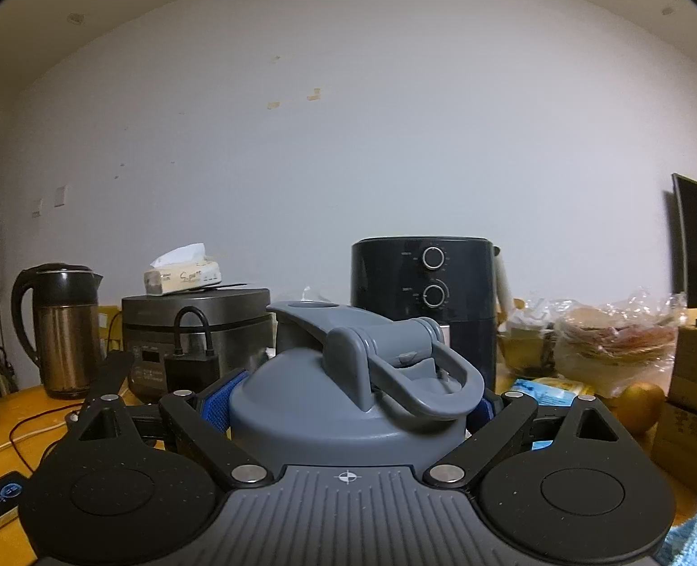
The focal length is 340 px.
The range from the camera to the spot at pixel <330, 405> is 9.3 centimeters.
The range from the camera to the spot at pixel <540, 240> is 92.9 centimeters.
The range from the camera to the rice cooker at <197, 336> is 43.7 centimeters.
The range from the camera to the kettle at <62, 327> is 48.6 centimeters.
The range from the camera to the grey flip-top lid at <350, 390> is 9.5 centimeters.
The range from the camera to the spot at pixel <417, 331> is 10.9 centimeters.
